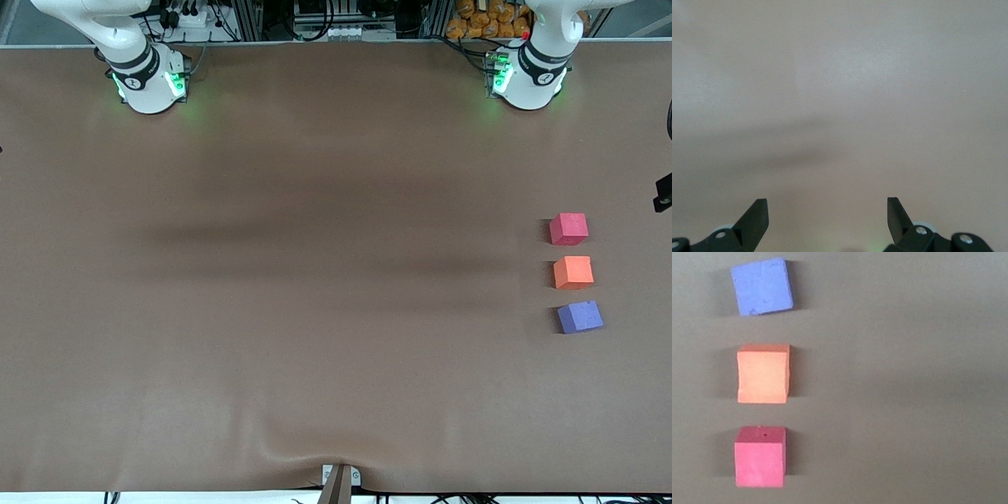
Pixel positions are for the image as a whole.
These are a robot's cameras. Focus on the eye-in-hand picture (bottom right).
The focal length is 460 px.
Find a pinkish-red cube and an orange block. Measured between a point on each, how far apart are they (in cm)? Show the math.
Pinkish-red cube: at (760, 456), depth ≈ 57.3 cm
Orange block: at (762, 372), depth ≈ 55.1 cm
Offset across the image ≈ 10.5 cm
Depth offset = 57.3 − 55.1 = 2.2 cm
Distance = √(offset across the image² + depth offset²) = √(10.5² + 2.2²) = 10.7 cm
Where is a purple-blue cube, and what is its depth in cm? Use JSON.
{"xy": [762, 287], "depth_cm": 53.1}
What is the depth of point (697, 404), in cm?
61.8
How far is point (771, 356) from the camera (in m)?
0.547
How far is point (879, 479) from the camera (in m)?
0.633
